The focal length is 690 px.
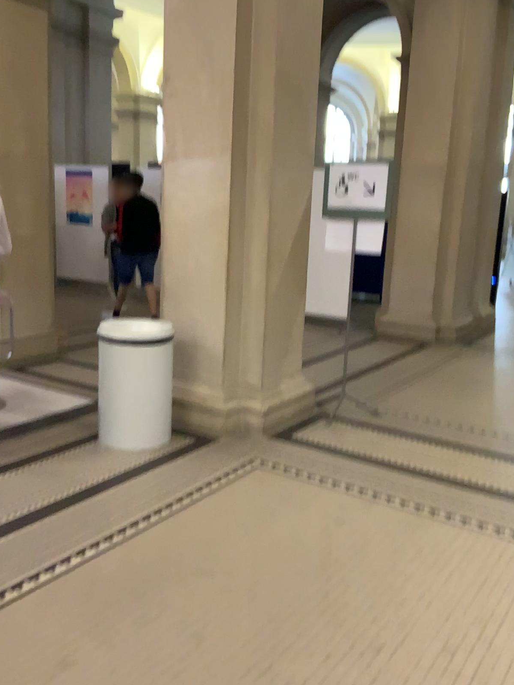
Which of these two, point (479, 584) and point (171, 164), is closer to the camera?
point (479, 584)

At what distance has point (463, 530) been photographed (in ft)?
10.8

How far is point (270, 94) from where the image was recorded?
4.24 metres

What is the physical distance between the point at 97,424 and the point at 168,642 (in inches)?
94.8

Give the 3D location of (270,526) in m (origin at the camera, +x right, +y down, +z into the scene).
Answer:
(0.07, 0.87, 3.24)

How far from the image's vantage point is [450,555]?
3.03 meters

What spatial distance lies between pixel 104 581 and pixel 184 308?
2184 millimetres

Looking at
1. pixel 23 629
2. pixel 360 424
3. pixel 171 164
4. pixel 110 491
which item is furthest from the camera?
pixel 360 424

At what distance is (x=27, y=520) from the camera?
323 centimetres

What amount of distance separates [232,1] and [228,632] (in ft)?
11.2

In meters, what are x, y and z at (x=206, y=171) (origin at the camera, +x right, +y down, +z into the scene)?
(-0.32, -1.08, 4.32)

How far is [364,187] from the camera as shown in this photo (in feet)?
15.6

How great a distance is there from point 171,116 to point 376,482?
2.62 metres

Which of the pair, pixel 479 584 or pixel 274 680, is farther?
pixel 479 584

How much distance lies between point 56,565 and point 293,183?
2.75 meters

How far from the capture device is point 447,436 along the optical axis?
4.62m

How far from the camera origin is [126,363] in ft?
13.3

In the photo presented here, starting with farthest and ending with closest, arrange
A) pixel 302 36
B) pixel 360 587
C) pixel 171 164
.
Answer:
1. pixel 171 164
2. pixel 302 36
3. pixel 360 587

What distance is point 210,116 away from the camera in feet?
13.9

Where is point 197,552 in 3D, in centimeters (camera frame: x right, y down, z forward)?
(-26, 90, 297)

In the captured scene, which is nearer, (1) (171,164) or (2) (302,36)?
(2) (302,36)

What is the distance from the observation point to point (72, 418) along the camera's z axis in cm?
470

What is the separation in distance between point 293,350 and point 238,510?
1.67m
